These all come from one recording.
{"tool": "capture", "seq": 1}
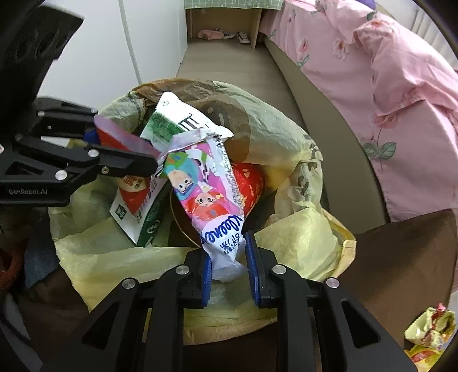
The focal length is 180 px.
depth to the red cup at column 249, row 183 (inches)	6
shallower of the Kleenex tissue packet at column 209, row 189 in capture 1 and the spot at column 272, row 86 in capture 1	Kleenex tissue packet at column 209, row 189 in capture 1
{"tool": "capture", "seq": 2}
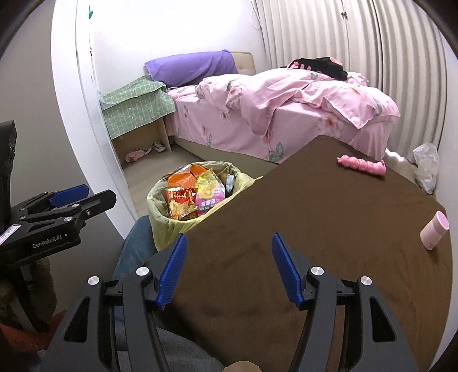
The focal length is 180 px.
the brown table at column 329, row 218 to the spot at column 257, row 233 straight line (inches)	5
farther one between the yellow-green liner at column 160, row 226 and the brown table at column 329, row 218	yellow-green liner
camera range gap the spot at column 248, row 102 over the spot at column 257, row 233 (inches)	16
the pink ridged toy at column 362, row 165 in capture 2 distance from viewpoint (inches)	14
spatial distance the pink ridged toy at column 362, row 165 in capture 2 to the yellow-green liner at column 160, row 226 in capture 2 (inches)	19
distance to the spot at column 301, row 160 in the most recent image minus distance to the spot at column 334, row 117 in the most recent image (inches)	-3
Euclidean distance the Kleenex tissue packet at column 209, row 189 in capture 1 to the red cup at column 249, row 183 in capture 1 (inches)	2
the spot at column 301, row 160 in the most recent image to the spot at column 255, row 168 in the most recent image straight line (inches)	22
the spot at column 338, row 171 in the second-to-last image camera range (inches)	21
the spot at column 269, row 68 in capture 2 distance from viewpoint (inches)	91
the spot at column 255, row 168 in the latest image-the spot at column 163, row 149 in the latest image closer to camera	spot at column 255, row 168 in the latest image
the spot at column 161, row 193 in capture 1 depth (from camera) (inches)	6
